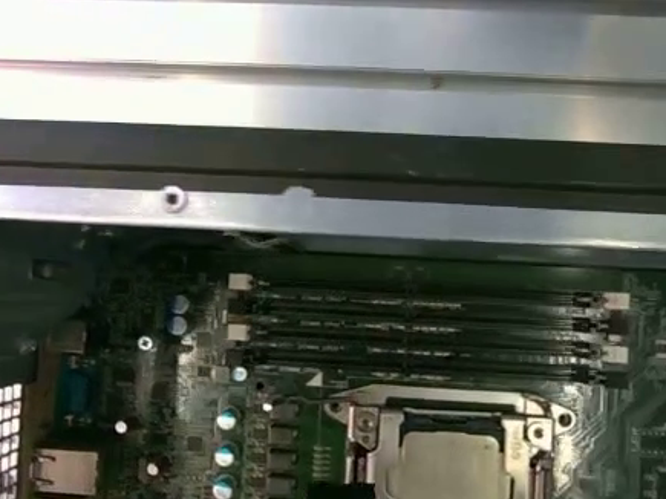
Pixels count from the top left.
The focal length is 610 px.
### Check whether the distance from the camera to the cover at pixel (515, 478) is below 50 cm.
Yes

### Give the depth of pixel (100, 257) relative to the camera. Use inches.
8 in

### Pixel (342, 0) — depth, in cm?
29 cm

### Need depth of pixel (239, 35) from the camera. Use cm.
29 cm

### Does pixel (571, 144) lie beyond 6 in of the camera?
No

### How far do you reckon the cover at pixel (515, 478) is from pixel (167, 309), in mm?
157 mm

